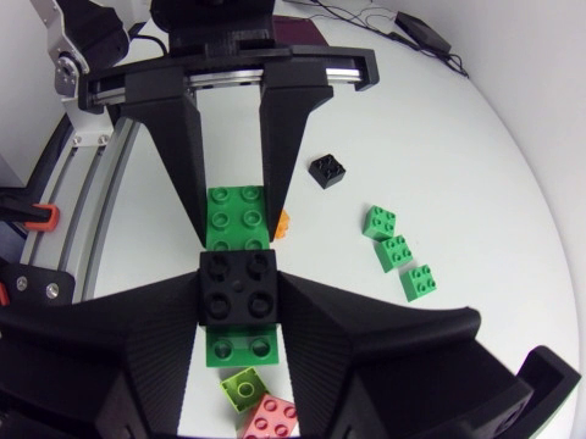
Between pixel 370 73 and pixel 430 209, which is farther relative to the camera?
pixel 430 209

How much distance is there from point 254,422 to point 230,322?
0.400 feet

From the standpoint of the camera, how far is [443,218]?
35.4cm

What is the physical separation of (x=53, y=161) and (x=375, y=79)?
5.157 feet

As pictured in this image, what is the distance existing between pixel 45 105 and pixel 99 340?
167.7 centimetres

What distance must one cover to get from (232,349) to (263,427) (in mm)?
109

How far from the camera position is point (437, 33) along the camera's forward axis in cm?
80.0

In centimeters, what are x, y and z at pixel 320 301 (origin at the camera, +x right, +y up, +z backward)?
(0.7, -2.1, -6.8)

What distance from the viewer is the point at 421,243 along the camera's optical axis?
1.064 feet

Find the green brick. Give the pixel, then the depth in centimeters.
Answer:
[243, 212], 14.3 centimeters

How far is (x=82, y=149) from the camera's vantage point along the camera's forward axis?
0.245 m

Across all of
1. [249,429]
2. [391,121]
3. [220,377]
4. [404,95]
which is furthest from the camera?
[404,95]

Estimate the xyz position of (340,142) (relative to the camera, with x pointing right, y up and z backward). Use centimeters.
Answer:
(6.9, 10.9, -38.3)

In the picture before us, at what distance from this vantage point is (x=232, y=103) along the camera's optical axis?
0.384m

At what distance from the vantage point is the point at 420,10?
2.784 feet

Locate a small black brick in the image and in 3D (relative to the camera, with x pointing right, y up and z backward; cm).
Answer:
(326, 168), at (4.1, 5.9, -32.5)

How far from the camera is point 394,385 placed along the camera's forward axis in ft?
0.124

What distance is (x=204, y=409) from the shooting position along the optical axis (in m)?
0.191

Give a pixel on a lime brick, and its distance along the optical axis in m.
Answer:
[244, 389], 0.194 m

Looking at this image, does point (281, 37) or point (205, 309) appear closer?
point (205, 309)
